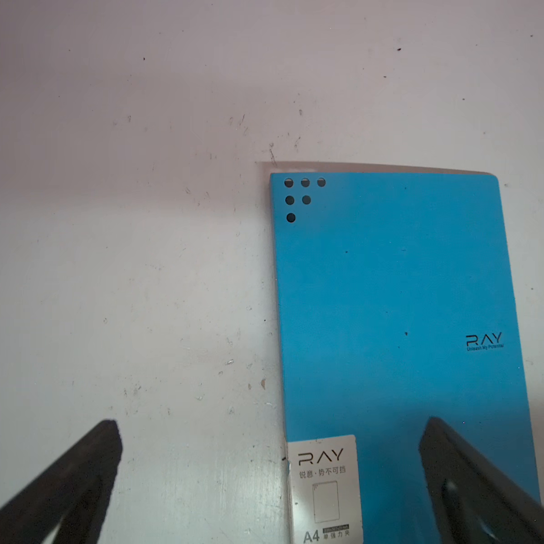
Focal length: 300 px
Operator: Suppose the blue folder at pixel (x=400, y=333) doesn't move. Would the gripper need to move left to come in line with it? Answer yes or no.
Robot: no
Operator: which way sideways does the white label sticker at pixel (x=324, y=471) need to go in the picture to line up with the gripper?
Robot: left
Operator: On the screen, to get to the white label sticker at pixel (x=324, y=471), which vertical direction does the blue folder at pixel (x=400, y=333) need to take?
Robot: down
